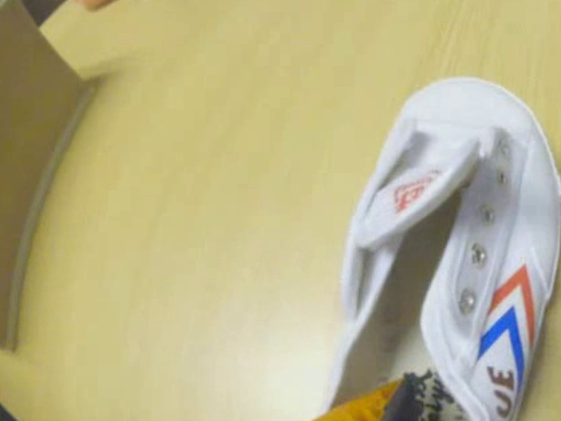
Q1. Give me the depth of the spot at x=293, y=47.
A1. About 324 mm.

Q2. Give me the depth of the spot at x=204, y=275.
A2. About 259 mm.

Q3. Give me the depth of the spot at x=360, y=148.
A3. About 256 mm.

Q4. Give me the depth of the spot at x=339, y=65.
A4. About 297 mm.

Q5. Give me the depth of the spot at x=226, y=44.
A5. About 357 mm.

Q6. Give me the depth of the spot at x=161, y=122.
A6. About 337 mm.

